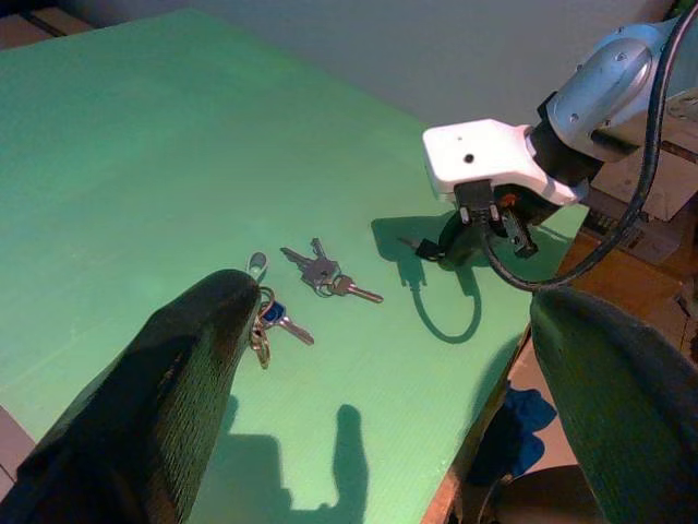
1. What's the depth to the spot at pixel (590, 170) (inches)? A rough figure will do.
11 inches
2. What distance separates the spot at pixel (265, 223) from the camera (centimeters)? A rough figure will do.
37 centimeters
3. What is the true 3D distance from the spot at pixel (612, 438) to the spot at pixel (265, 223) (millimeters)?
320 millimeters
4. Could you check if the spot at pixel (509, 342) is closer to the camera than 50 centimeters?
yes
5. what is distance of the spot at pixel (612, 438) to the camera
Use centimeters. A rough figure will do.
7 centimeters
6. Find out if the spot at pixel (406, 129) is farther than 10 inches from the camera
yes
